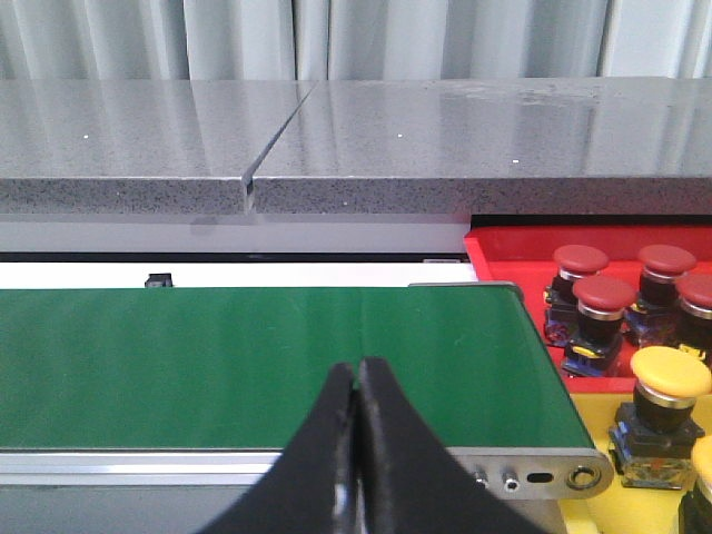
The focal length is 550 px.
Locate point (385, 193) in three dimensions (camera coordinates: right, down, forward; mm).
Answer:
(32, -59, 527)

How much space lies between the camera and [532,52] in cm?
109.4

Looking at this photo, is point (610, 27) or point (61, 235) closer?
point (61, 235)

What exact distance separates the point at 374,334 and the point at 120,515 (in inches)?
6.38

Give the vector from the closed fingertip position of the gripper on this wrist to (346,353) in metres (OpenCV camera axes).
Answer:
(-0.007, 0.026, 0.201)

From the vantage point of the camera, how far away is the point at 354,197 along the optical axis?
53.1cm

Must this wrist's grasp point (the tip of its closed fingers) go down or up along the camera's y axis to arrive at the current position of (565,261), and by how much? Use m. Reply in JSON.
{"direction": "up", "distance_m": 0.026}

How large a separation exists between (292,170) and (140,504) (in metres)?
0.346

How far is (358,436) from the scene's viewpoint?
0.087m

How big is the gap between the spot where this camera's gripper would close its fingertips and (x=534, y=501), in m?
0.191

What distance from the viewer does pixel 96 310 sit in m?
0.364

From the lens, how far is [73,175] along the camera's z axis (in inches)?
21.22

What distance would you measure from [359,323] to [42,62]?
109.8cm

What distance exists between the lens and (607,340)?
36.1cm

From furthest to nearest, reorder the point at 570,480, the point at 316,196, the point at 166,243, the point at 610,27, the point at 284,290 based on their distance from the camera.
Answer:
the point at 610,27, the point at 166,243, the point at 316,196, the point at 284,290, the point at 570,480

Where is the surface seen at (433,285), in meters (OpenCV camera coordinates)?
(0.057, 0.022, 0.386)

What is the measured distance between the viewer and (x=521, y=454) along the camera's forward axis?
0.811 feet

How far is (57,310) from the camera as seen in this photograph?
0.365m

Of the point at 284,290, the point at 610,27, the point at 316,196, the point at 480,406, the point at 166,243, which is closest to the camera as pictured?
the point at 480,406

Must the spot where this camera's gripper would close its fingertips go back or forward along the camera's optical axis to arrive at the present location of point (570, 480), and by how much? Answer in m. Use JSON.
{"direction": "forward", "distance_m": 0.135}

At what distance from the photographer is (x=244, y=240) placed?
574mm

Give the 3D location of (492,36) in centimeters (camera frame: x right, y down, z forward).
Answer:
(27.2, -42.5, 107.8)

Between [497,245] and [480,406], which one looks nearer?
[480,406]

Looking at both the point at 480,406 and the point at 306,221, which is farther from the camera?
the point at 306,221

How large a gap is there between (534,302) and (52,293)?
1.269 ft

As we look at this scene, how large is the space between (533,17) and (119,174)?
2.834 feet

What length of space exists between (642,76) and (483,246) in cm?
73.5
